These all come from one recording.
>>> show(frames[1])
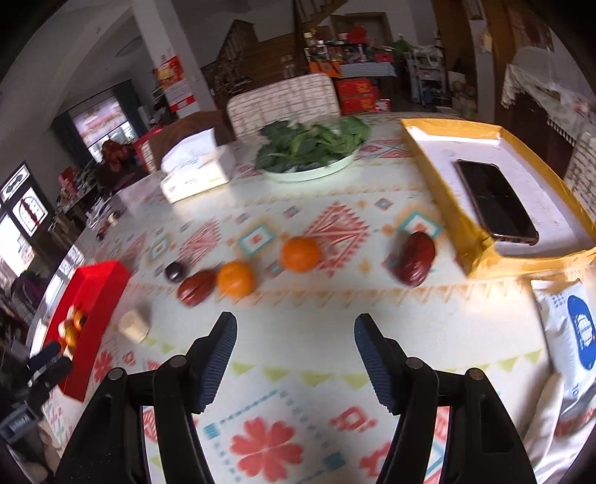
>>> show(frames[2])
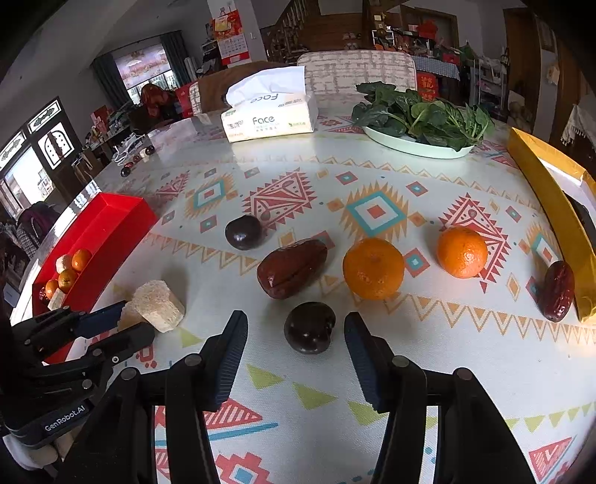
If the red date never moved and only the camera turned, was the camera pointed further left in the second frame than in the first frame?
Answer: no
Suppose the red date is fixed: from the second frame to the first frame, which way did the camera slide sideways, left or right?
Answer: left
